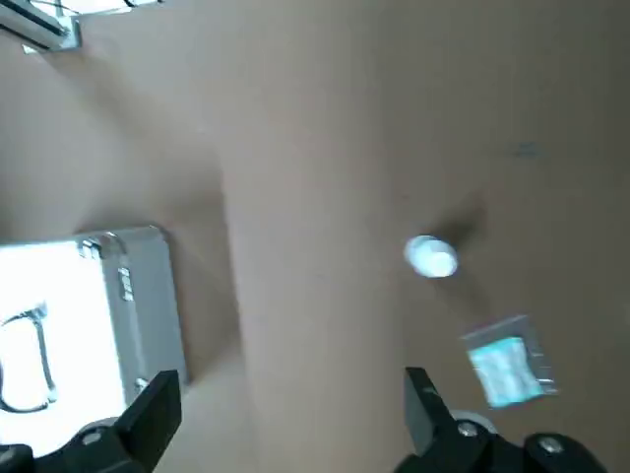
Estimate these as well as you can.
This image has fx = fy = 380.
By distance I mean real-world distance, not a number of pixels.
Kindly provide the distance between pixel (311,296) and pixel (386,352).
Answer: 13.2 centimeters.
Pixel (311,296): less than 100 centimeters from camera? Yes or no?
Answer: Yes.
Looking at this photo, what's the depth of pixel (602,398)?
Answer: 51.3 centimeters.
